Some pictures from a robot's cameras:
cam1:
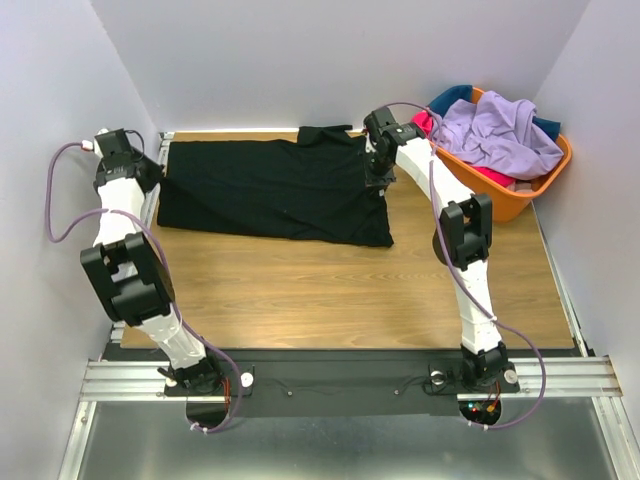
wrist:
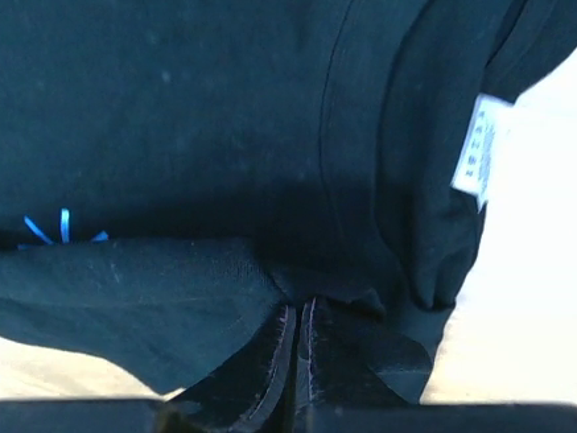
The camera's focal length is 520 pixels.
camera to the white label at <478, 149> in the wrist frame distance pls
Seen from the camera, the white label at <478, 149> in the wrist frame lies at a depth of 191 millimetres.

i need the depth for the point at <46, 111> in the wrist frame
The depth at the point at <46, 111> in the wrist frame is 221 millimetres.

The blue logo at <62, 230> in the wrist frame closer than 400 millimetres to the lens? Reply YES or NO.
YES

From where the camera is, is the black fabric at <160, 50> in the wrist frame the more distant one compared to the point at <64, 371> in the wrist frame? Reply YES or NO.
NO

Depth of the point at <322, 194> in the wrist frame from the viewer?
Seen from the camera, the point at <322, 194> in the wrist frame lies at a depth of 212 millimetres.

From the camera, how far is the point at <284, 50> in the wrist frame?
The distance between the camera and the point at <284, 50> in the wrist frame comes out to 192 millimetres.

